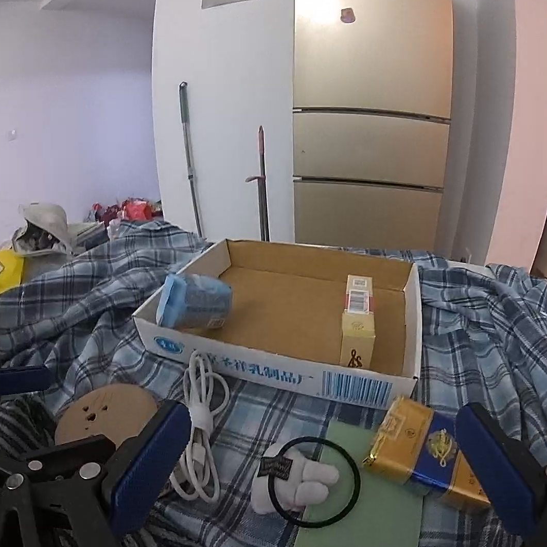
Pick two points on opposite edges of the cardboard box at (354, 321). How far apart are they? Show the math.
Physical size ≈ 2.3 cm
Endpoints: (342, 321), (374, 322)
Size in pixels = √((374 - 342)² + (322 - 321)²) = 32 px
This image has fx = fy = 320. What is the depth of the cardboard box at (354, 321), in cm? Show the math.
Distance from the camera = focal length × physical size / size in pixels = 320 × 2.3 / 32 = 23.0 cm
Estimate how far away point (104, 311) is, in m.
0.29
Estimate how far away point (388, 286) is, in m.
0.37
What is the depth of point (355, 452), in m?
0.19
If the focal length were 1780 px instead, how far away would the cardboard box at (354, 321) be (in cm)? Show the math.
Distance from the camera = focal length × physical size / size in pixels = 1780 × 2.3 / 32 = 127.9 cm
